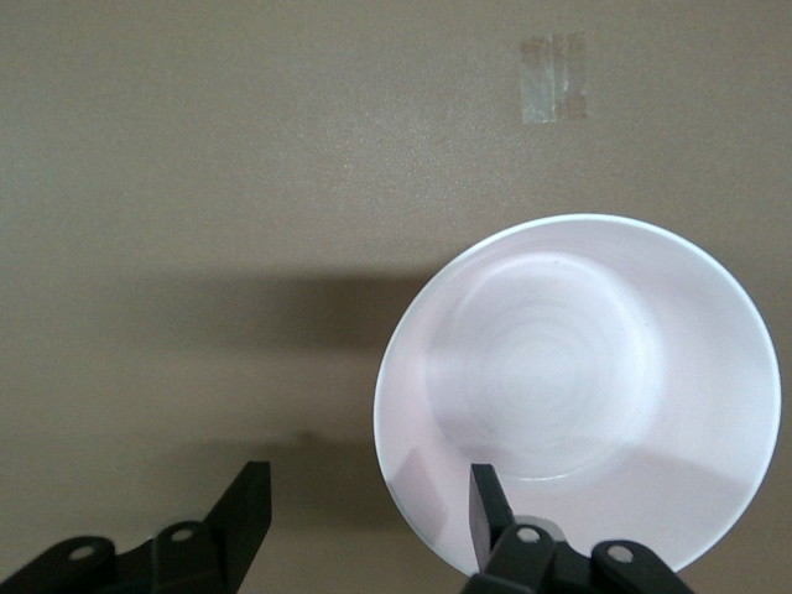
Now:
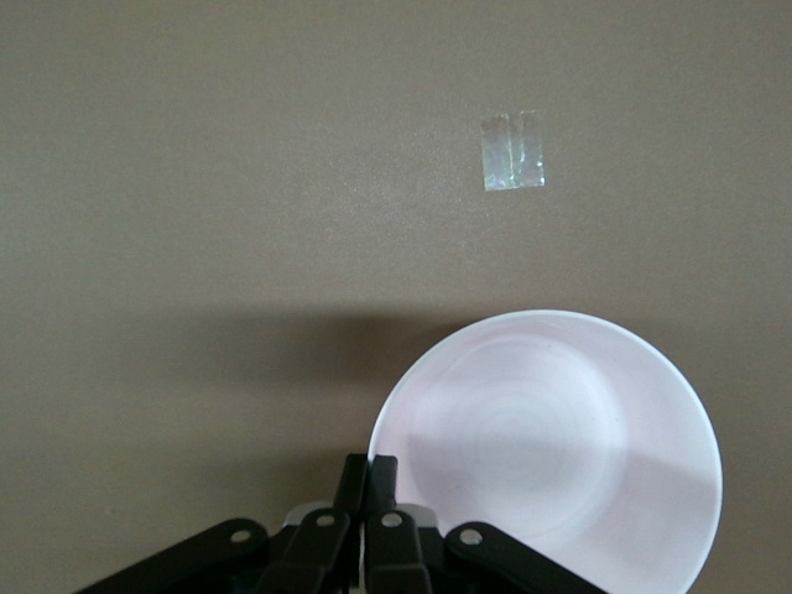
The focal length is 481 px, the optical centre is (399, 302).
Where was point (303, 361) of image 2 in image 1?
[320, 312]
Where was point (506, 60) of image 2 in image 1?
out of view
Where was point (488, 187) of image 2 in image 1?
[526, 119]
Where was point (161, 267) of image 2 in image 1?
[163, 208]
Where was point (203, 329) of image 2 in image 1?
[210, 276]
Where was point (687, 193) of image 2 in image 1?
[749, 128]
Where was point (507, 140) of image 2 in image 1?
[550, 65]
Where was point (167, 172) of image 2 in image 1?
[168, 100]
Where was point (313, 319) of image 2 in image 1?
[331, 266]
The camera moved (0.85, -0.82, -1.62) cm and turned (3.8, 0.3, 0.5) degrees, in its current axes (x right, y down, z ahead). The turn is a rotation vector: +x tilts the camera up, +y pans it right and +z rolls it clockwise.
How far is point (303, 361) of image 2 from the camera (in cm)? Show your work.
Same point in image 1: (320, 312)
Lens distortion: small
Without the rotation = (320, 312) rotated by (-3.8, -0.3, -0.5) degrees = (317, 345)
Parallax in y = 345 - 361 = -16 px
Pixels from centre = 345 - 302 = 43 px
Depth = (focal length * move down - pixels from centre * move ahead) / parallax = (481 * (-0.82) - 43 * (-1.62)) / (-16) = (-394.42 - (-69.66)) / (-16) = -324.76 / (-16) = 20.3 cm
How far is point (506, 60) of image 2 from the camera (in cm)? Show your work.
Same point in image 1: out of view, so can't triangulate
Estimated depth ~ 18.6 cm
